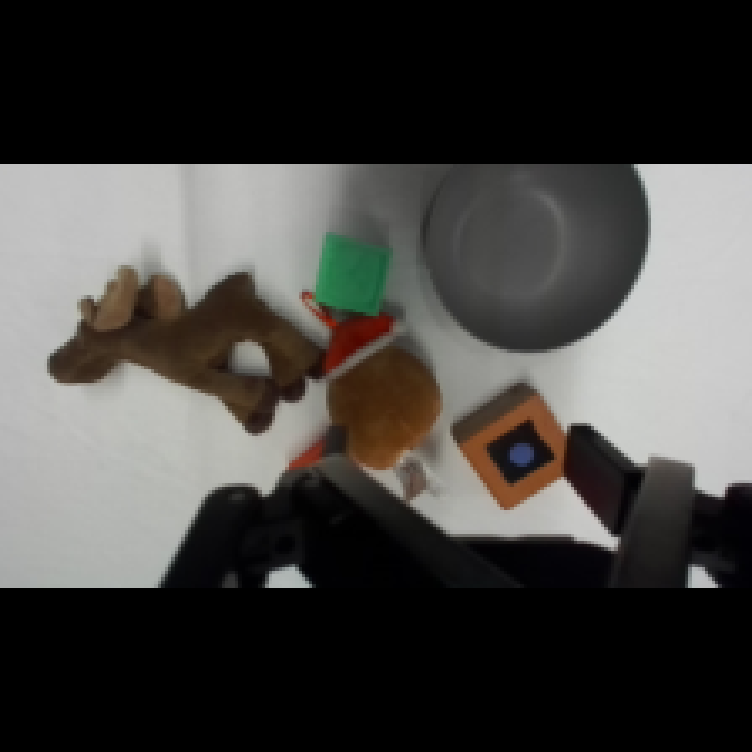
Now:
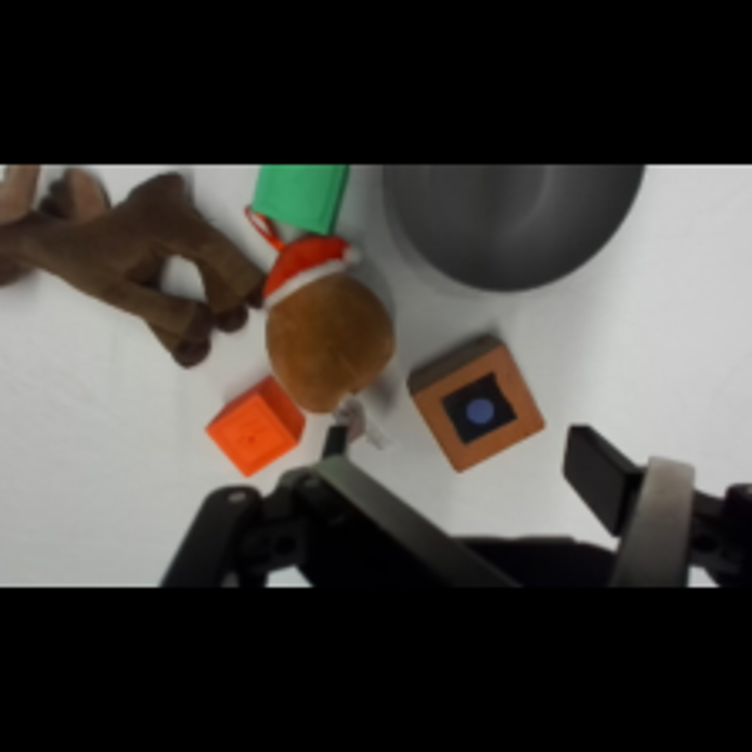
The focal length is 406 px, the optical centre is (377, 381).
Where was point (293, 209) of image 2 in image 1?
[349, 297]
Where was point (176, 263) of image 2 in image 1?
[243, 347]
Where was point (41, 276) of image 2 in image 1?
[128, 368]
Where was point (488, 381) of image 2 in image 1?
[526, 427]
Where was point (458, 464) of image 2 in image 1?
[505, 503]
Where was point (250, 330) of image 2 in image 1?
[309, 398]
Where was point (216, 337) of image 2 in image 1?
[280, 406]
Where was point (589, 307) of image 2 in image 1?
[610, 351]
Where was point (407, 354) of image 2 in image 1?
[451, 408]
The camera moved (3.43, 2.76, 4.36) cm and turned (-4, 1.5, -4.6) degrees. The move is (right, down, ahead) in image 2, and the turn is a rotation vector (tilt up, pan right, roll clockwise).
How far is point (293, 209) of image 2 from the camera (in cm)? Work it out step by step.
In image 1: (349, 297)
Lens distortion: small
Corrected for the turn = (349, 297) rotated by (4, -1.5, 4.6) degrees = (346, 264)
Disparity in y = 264 − 209 = 55 px
Pixels from centre = 264 − 381 = -117 px
Depth = (focal length × move down − pixels from centre × move ahead) ÷ disparity = (406 × 2.76 − (-117) × 4.36) ÷ 55 = (1120.56 − (-510.12)) ÷ 55 = 1630.68 ÷ 55 = 29.6 cm
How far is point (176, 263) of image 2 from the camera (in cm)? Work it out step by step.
In image 1: (243, 347)
Lens distortion: small
Corrected for the turn = (243, 347) rotated by (4, -1.5, 4.6) degrees = (234, 307)
Disparity in x = 234 − 176 = 58 px
Pixels from centre = 234 − 377 = -143 px
Depth = (focal length × move right − pixels from centre × move ahead) ÷ disparity = (406 × 3.43 − (-143) × 4.36) ÷ 58 = (1392.58 − (-623.48)) ÷ 58 = 2016.06 ÷ 58 = 34.8 cm
